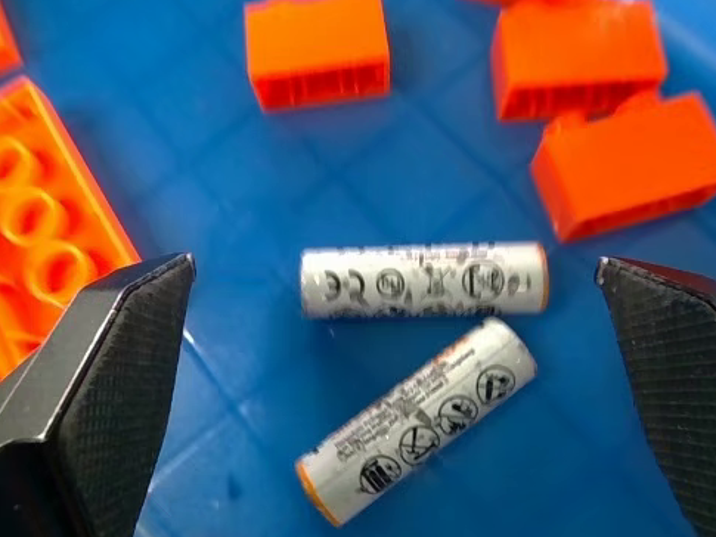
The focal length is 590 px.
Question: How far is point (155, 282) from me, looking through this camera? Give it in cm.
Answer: 8.4 cm

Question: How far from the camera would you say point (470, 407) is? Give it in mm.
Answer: 110 mm

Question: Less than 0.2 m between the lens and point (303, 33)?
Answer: Yep

